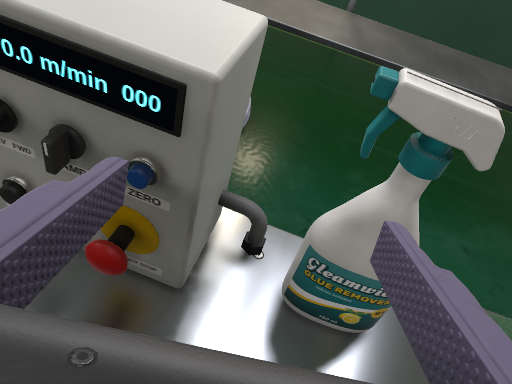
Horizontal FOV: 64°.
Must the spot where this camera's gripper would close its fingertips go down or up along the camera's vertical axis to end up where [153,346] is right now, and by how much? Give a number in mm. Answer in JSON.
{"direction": "down", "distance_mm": 17}

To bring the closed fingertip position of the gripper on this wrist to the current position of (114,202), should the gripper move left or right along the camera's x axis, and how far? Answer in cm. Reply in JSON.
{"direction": "left", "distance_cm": 6.4}

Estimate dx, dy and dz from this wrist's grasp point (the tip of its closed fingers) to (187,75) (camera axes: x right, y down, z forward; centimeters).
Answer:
(-4.1, -8.3, 5.0)

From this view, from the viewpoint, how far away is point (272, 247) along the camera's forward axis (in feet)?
1.62

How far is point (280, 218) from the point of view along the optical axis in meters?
0.53

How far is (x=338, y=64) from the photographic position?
0.89m

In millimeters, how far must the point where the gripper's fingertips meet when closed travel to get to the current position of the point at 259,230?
246

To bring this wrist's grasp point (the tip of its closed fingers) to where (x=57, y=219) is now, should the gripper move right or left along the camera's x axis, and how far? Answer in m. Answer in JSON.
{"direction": "left", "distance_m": 0.062}

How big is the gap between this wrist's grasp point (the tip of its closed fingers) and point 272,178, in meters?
0.38

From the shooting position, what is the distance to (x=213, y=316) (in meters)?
0.41

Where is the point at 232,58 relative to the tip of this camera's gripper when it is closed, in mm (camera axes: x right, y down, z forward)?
(-14, -99, 68)

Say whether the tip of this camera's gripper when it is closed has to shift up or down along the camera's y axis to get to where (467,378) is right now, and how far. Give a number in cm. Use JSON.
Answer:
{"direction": "down", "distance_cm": 4.3}

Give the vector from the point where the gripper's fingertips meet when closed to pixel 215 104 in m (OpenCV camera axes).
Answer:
(-0.025, -0.067, 0.062)

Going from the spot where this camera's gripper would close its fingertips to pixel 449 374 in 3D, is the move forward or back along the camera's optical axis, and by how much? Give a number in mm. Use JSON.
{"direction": "back", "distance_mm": 84}

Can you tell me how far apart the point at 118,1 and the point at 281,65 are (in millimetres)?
568

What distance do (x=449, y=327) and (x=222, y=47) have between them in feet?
0.73

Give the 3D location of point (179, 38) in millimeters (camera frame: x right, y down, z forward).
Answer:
(-51, -103, 276)

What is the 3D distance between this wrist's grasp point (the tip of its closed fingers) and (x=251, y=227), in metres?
0.25

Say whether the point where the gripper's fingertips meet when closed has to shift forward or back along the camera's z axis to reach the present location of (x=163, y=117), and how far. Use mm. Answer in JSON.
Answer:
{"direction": "forward", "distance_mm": 73}
